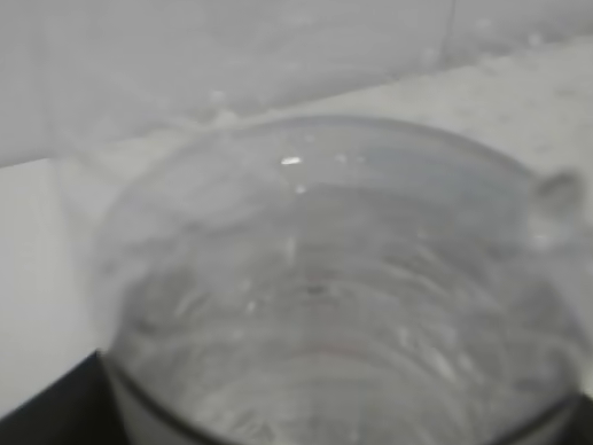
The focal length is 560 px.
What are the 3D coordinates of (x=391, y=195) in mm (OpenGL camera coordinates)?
(56, 16, -331)

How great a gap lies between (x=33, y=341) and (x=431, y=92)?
0.337 metres

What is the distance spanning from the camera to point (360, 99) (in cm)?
43.4

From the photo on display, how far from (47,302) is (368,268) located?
14.5 centimetres

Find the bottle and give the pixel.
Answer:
(342, 310)

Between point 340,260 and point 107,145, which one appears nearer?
point 340,260

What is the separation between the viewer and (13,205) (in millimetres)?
306

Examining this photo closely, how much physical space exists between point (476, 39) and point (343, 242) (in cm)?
29.2

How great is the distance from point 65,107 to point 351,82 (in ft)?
0.702

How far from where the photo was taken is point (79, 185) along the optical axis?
0.324 meters

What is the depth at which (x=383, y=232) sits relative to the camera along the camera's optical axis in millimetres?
303

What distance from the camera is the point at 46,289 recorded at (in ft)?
0.817

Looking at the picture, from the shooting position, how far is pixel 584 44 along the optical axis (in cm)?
53.7

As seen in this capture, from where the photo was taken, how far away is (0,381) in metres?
0.208

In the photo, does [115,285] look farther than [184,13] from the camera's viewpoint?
No

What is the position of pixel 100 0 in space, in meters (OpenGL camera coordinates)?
(-0.115, 0.130, -0.330)

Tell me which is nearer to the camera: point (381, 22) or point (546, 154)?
point (546, 154)

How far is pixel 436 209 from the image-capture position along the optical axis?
1.052ft
